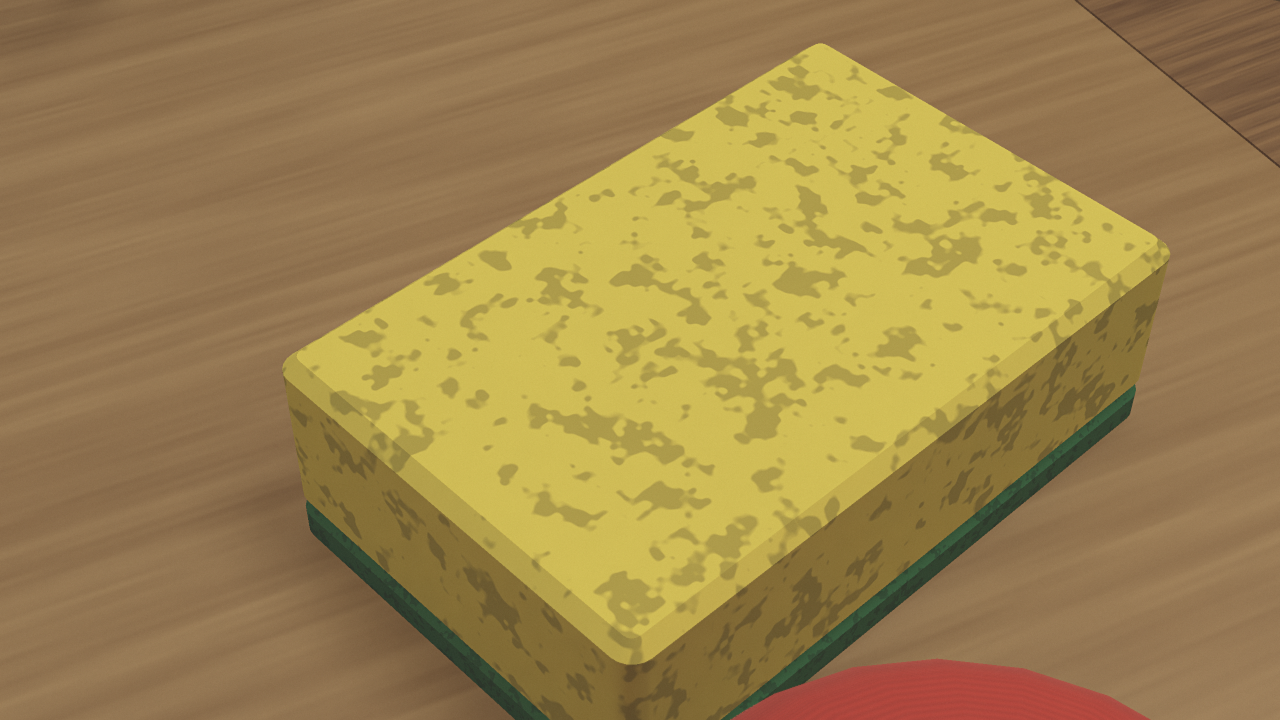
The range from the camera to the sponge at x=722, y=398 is 24.3 centimeters.
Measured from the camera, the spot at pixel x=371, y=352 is 24.9 centimeters away.
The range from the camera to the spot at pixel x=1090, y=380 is 26.7 centimeters.
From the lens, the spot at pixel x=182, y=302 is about 30.3 centimeters away.
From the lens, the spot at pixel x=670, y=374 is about 24.6 centimeters away.
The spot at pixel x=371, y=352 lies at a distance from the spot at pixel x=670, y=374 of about 3.7 centimeters.
